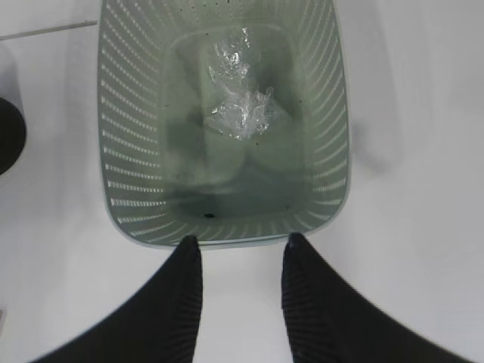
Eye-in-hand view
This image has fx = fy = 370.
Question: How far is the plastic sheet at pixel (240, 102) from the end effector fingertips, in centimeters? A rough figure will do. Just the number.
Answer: 18

